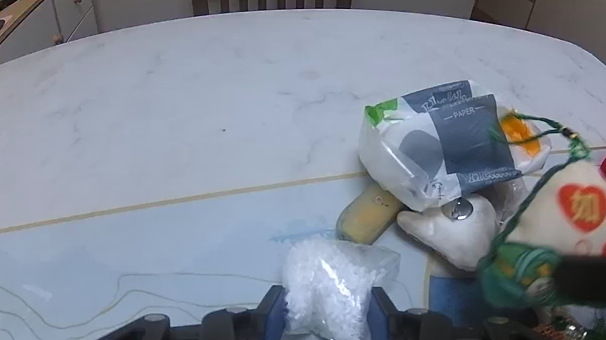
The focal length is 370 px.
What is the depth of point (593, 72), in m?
0.454
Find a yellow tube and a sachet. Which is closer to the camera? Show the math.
Yellow tube: pixel (367, 213), depth ≈ 20.5 cm
Sachet: pixel (583, 211), depth ≈ 11.7 cm
Depths: 11.7 < 20.5
Closer to the camera: sachet
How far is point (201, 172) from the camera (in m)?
0.236
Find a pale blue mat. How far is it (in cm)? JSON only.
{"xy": [86, 261], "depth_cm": 18.3}
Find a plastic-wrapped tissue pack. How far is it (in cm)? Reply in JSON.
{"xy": [443, 146], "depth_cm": 20.1}
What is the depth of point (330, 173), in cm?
24.6
